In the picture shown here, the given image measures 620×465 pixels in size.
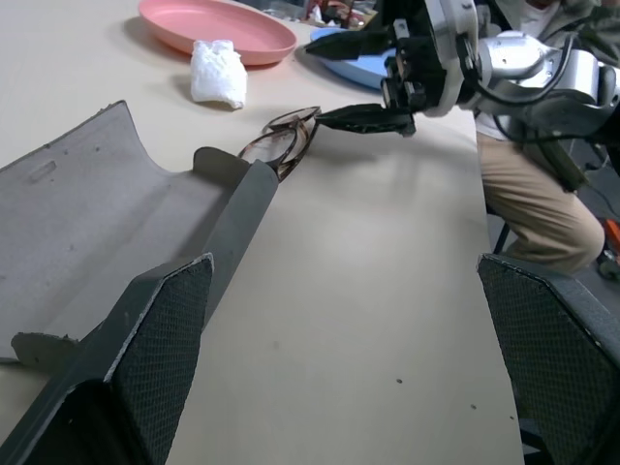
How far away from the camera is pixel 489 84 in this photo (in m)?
0.303

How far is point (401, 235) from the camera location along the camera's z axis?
26.1 cm

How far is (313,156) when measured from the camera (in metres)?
0.309

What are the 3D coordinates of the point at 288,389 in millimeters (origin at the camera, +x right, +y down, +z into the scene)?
(-9, 65, 162)

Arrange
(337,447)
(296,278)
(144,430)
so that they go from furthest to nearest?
(296,278)
(337,447)
(144,430)

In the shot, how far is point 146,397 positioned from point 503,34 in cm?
36.7

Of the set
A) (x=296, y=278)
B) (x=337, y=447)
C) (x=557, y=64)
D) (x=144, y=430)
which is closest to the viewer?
(x=144, y=430)

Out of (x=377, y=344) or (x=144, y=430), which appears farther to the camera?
(x=377, y=344)

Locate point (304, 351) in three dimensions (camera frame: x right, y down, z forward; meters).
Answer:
(-0.002, 0.053, 0.178)

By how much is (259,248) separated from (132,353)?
15.9 cm

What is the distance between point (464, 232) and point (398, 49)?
14.6 cm

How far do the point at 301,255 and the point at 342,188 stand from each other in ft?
0.267

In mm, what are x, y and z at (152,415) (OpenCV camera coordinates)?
(-27, 31, 66)

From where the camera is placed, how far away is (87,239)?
0.629 ft

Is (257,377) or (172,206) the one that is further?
(172,206)

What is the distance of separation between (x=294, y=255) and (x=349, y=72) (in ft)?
1.044

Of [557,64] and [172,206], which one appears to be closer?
[172,206]

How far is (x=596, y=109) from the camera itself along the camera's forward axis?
0.321 meters

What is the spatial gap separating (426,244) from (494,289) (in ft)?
0.555

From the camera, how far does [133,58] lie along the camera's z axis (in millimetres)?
383

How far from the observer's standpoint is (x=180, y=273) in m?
0.081

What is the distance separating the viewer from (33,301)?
0.161m

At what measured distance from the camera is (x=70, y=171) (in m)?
0.192
